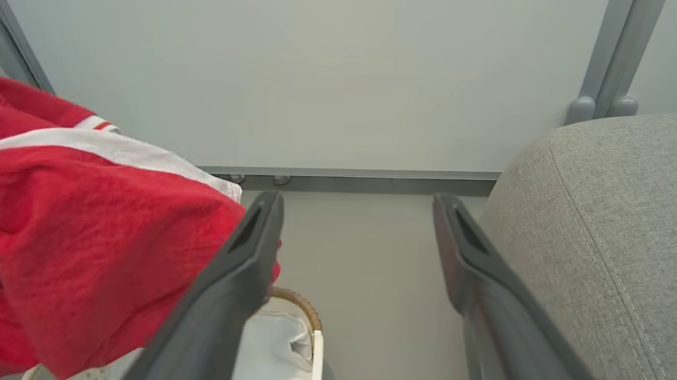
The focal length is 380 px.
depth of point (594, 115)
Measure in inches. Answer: about 24.1 in
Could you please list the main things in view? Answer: Red and white cloth, lined basket, grey upholstered item, pale panel, floor, gripper fingers
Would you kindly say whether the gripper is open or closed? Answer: It is open.
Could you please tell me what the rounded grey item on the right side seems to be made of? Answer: It seems to be covered in a woven grey fabric.
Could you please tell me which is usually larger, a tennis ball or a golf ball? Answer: A tennis ball is usually larger than a golf ball.
